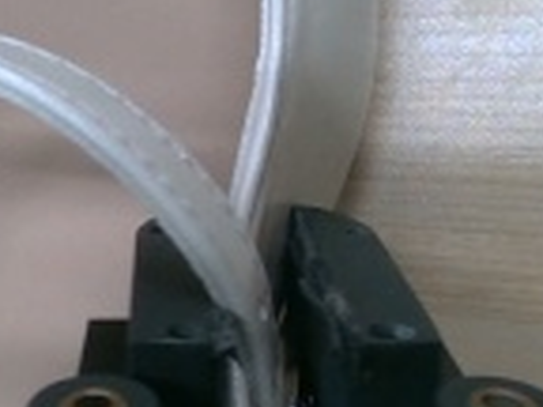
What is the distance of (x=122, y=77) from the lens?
14.2cm

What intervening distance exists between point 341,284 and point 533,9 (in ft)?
0.213

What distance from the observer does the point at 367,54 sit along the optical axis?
130mm

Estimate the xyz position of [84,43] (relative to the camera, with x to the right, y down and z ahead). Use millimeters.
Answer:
(-34, -29, 145)

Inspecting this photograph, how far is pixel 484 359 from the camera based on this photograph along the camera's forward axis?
131 mm

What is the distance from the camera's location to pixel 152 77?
0.142 meters

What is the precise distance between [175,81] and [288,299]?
0.056 meters

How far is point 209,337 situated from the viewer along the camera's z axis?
78 mm

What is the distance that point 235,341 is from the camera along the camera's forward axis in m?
0.084

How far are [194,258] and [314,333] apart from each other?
0.049ft

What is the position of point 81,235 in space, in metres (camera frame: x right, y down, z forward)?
(-0.033, 0.005, 0.138)

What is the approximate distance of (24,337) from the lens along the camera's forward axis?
5.66 inches

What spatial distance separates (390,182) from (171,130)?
3.6 cm

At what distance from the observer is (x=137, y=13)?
143mm

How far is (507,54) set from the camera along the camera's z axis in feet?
0.423

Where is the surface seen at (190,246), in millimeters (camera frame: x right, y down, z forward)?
(-9, 5, 87)
